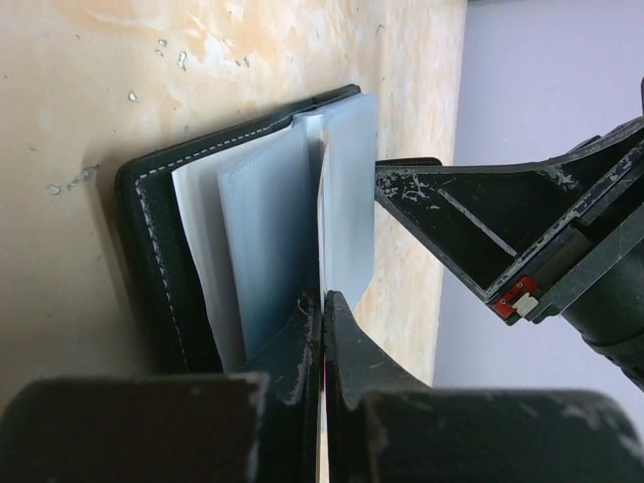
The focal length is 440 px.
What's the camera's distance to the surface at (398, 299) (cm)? 35.1 cm
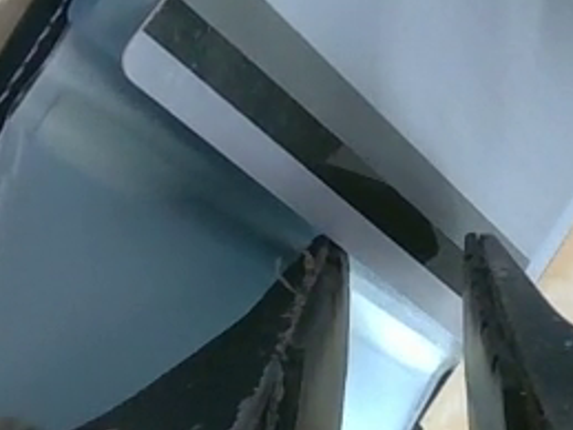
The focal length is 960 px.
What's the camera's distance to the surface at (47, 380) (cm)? 13.4 cm
